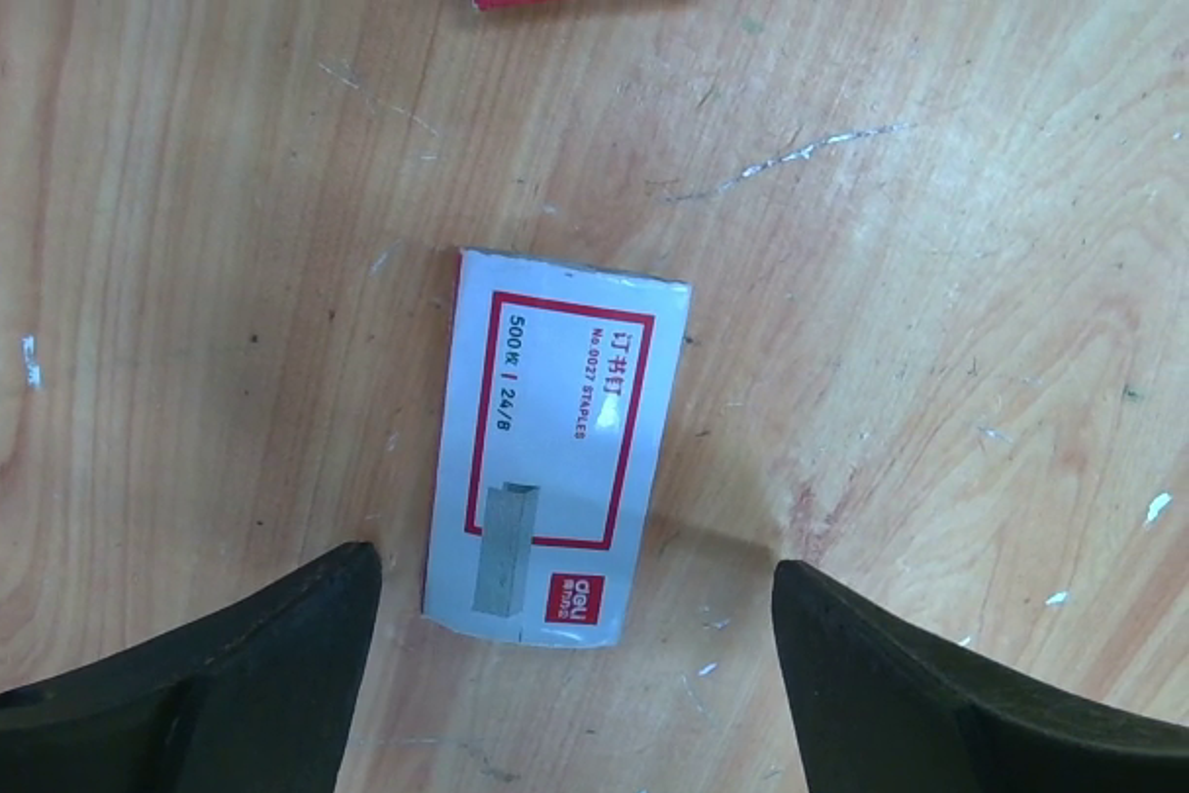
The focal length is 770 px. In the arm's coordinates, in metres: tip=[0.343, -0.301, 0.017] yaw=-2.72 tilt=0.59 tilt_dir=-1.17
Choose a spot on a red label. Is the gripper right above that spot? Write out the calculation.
Red label: at (572, 604)
Spot straight below the gripper: (570, 568)
Error right in the image ~ 0.001 m
Error up in the image ~ -0.003 m
Image right, in the arm's axes = (cos(yaw), sin(yaw)) = (cos(-2.72), sin(-2.72)) = (-0.912, -0.409)
Image up, in the arm's axes = (-sin(yaw), cos(yaw)) = (0.409, -0.912)
Move = error right * image right + error up * image up = 0.001 * (-0.912, -0.409) + (-0.003) * (0.409, -0.912) = (-0.002, 0.002) m
Target = tip + move = (0.343, -0.301) + (-0.002, 0.002) = (0.341, -0.299) m
Length of the move = sqrt((-0.002)**2 + 0.002**2) = 0.003 m
Lined up (within 0.02 m)? 0.003 < 0.02, so yes
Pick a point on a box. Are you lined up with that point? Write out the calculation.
Box: at (565, 353)
Spot straight below the gripper: (570, 568)
Error right in the image ~ -0.001 m
Error up in the image ~ 0.043 m
Image right, in the arm's axes = (cos(yaw), sin(yaw)) = (cos(-2.72), sin(-2.72)) = (-0.912, -0.409)
Image up, in the arm's axes = (-sin(yaw), cos(yaw)) = (0.409, -0.912)
Move = error right * image right + error up * image up = -0.001 * (-0.912, -0.409) + 0.043 * (0.409, -0.912) = (0.018, -0.039) m
Target = tip + move = (0.343, -0.301) + (0.018, -0.039) = (0.361, -0.340) m
Length of the move = sqrt(0.018**2 + (-0.039)**2) = 0.043 m
Lined up (within 0.02 m)? 0.043 >= 0.02, so no
